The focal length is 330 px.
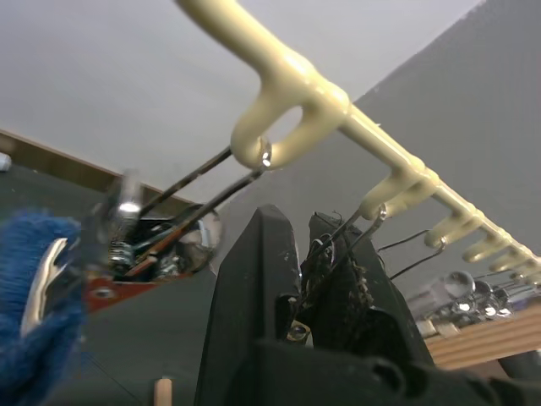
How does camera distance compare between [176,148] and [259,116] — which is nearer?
[259,116]

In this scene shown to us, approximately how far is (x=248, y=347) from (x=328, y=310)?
0.082 feet

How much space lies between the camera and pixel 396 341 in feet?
0.203

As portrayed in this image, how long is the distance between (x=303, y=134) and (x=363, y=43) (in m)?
0.752

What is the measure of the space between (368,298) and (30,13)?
2.185ft

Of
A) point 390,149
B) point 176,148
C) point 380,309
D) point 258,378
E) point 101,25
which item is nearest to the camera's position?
point 258,378

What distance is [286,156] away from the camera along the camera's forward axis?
0.088 m

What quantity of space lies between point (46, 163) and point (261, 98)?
81.9 centimetres

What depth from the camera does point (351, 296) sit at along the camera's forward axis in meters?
0.069

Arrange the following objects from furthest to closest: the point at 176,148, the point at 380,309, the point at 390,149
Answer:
the point at 176,148, the point at 390,149, the point at 380,309

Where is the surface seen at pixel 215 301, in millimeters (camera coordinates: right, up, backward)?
(-13, -23, -77)

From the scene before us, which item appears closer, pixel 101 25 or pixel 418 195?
pixel 418 195

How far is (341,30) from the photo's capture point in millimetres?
679

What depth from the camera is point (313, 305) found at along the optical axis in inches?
3.12

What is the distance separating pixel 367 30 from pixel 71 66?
587 millimetres

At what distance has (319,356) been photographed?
1.90 inches

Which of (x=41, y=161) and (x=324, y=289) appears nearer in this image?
(x=324, y=289)

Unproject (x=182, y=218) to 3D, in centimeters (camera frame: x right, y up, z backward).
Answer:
(-2.7, -0.4, -10.0)

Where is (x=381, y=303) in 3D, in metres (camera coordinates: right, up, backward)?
(0.022, -0.020, -0.065)

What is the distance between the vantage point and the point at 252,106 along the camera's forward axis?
0.080 meters

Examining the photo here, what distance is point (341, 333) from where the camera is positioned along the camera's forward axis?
70mm

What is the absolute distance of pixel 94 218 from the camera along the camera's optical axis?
90 millimetres

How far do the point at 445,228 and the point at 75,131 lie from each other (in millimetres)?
771
